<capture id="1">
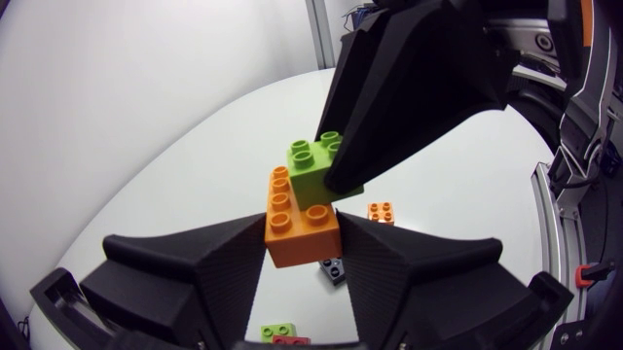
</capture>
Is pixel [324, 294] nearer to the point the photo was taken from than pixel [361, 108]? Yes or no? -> No
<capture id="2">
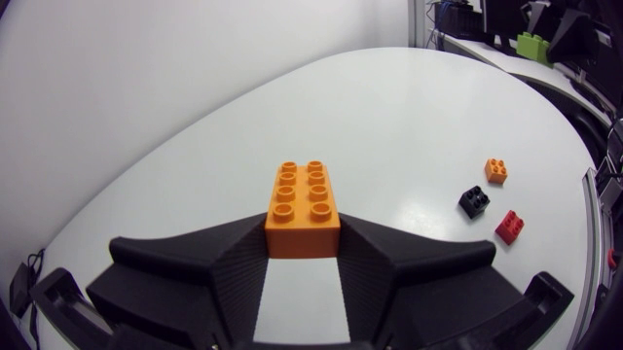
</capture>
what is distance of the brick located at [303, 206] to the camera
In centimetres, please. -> Approx. 10 cm
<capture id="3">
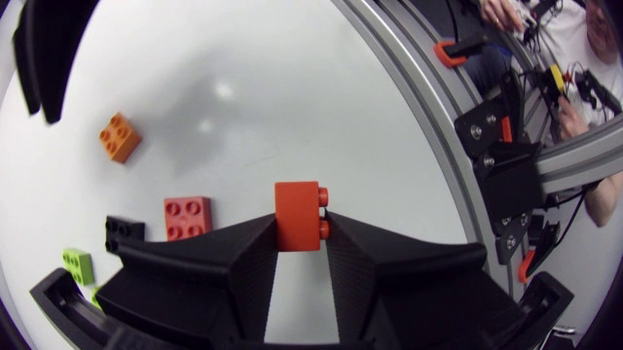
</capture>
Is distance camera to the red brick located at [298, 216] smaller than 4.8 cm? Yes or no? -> No
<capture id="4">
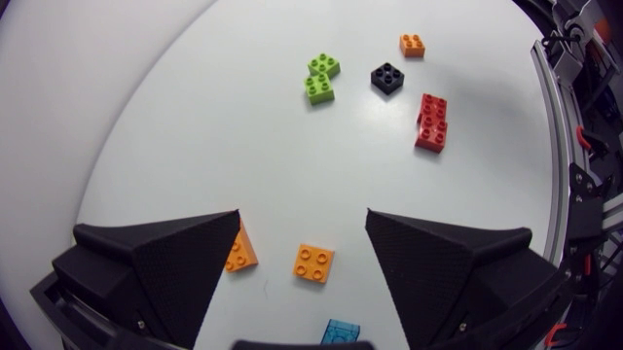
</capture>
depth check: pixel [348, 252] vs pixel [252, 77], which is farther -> Pixel [252, 77]
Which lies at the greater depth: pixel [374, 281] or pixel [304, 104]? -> Pixel [304, 104]
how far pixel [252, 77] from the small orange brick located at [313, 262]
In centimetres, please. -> Approx. 28 cm
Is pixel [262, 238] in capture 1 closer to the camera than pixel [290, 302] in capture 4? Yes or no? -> Yes
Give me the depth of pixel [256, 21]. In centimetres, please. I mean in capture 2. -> Approx. 53 cm
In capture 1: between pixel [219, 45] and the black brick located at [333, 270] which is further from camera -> Pixel [219, 45]
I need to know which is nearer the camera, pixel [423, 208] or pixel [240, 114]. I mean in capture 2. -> Pixel [423, 208]
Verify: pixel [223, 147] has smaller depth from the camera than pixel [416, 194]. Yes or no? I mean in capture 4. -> No
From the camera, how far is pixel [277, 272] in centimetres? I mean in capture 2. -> Approx. 22 cm
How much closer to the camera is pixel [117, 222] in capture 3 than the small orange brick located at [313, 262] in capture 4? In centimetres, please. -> 6 cm
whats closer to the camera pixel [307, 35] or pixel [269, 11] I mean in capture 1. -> Pixel [269, 11]
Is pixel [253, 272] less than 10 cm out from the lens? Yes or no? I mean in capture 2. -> Yes
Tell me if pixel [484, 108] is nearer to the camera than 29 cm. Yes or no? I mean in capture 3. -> Yes
